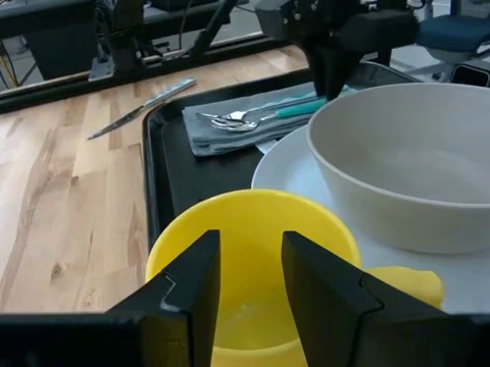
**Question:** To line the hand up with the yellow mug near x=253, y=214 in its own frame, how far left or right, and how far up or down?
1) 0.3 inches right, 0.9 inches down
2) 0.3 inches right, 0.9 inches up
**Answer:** 1

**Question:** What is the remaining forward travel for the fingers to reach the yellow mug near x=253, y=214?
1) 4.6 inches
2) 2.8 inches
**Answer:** 2

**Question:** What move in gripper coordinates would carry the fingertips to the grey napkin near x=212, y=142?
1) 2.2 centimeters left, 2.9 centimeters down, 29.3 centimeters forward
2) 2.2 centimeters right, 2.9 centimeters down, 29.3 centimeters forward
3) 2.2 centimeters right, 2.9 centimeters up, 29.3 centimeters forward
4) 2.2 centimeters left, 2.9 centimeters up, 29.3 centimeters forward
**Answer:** 1

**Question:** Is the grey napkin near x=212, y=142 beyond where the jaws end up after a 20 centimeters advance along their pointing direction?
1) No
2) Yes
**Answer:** 2

